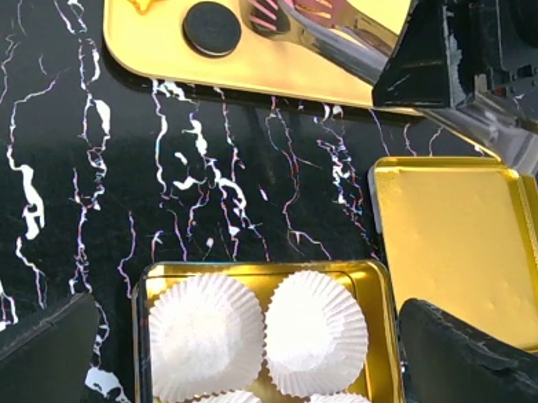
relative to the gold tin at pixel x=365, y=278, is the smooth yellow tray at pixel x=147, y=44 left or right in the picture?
left
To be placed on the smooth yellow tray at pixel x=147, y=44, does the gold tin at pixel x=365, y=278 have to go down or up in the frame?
up
